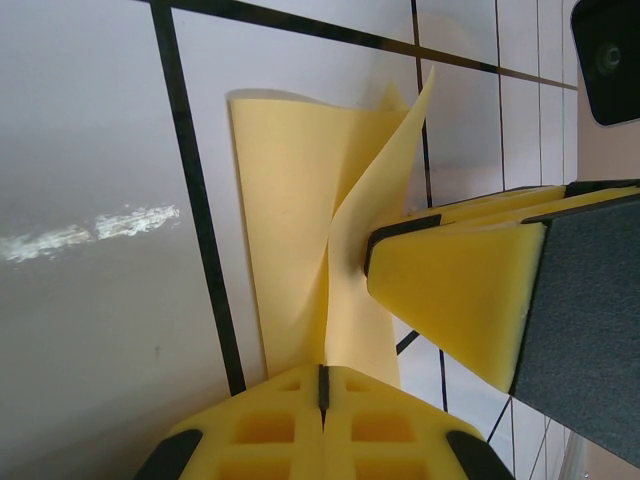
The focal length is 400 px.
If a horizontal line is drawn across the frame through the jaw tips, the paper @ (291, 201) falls above it.
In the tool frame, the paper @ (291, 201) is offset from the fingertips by 0.8 cm left, 3.9 cm up and 2.0 cm forward.
